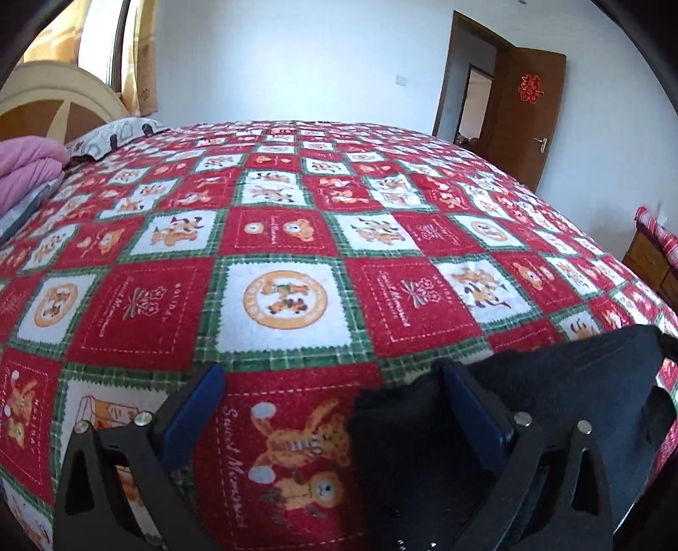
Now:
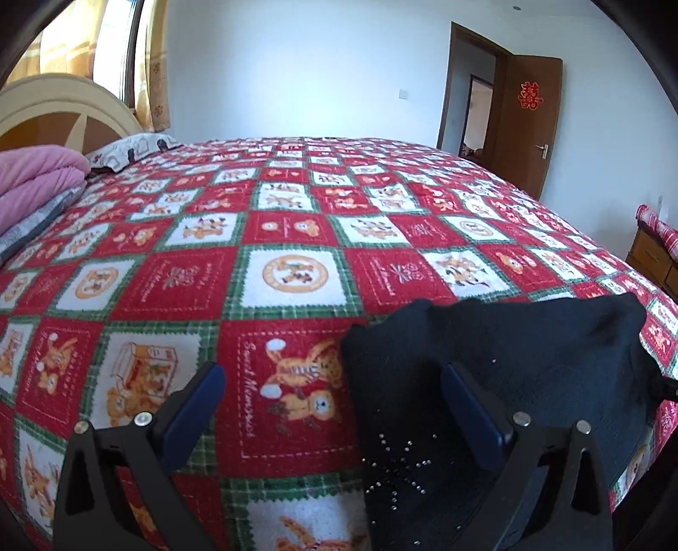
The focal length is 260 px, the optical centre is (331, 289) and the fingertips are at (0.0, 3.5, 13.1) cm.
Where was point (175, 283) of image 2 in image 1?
[137, 312]
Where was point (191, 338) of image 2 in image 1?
[157, 396]
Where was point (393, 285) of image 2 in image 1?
[407, 311]
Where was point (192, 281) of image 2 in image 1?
[157, 309]
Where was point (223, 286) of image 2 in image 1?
[193, 319]
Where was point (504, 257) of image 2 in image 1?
[522, 269]
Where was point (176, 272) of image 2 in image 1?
[139, 295]
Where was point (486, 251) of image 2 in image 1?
[503, 261]
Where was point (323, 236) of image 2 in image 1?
[319, 242]
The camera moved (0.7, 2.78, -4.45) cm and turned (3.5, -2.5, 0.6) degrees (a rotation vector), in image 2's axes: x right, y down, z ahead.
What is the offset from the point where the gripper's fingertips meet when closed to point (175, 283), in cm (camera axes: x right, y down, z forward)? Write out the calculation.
Match in image 1: (137, 312)
Lens distortion: too large to triangulate
Estimated depth ≈ 17.6 cm
Right of the camera ≈ -12.1 cm
Down from the camera ≈ -0.4 cm
From the fingertips = (right, down, depth) - fingertips = (-12.1, -0.4, 17.6) - (0.0, 3.5, 13.1) = (-12.1, -3.9, 4.5) cm
Between the fingers? no
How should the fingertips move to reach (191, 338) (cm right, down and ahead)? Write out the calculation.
Match in image 1: (157, 396)
Lens distortion: too large to triangulate
Estimated depth ≈ 14.0 cm
Right of the camera ≈ -8.5 cm
Down from the camera ≈ 3.0 cm
From the fingertips = (right, down, depth) - fingertips = (-8.5, 3.0, 14.0) - (0.0, 3.5, 13.1) = (-8.5, -0.5, 0.9) cm
Between the fingers? no
